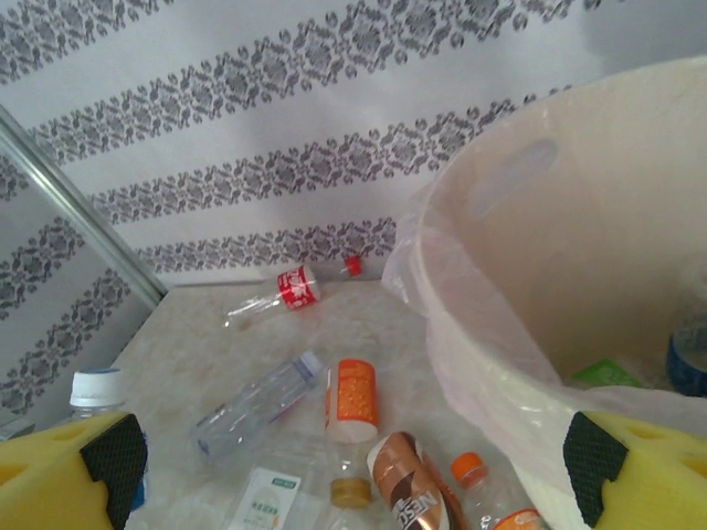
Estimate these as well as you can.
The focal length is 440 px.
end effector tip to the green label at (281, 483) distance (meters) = 0.39
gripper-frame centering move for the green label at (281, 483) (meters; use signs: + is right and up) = (-0.07, -0.31)
